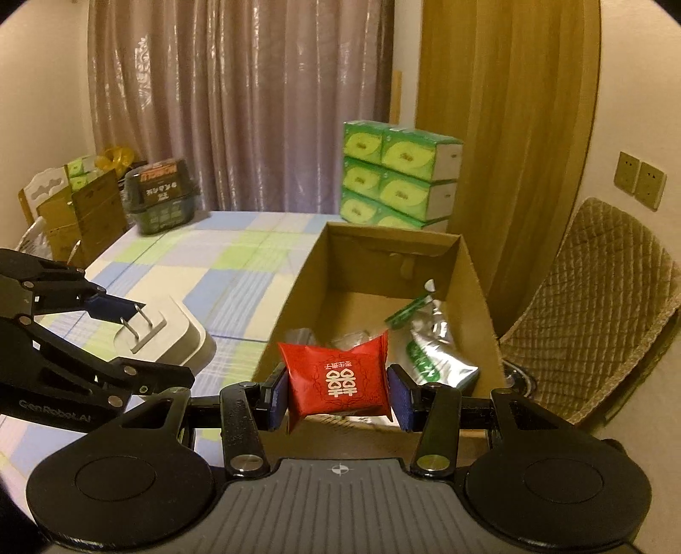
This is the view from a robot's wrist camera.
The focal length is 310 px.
Is the surface at (457, 240) farther from the camera than the surface at (231, 94), or is it the other way around?
A) the surface at (457, 240) B) the surface at (231, 94)

B

Is the surface at (214, 245) farther from the camera than the surface at (216, 111), or is it the other way around?
A) the surface at (214, 245) B) the surface at (216, 111)

B

Is the surface at (479, 355) farther from the camera than the surface at (607, 268), or is it the other way around?
A) the surface at (479, 355) B) the surface at (607, 268)

B

What distance is there between the surface at (457, 240) and the surface at (216, 111)?
A) 143 centimeters B) 689 centimeters C) 408 centimeters D) 242 centimeters

A

Estimate how far from the lens the surface at (339, 445) is.
A) 16 centimeters B) 23 centimeters

B

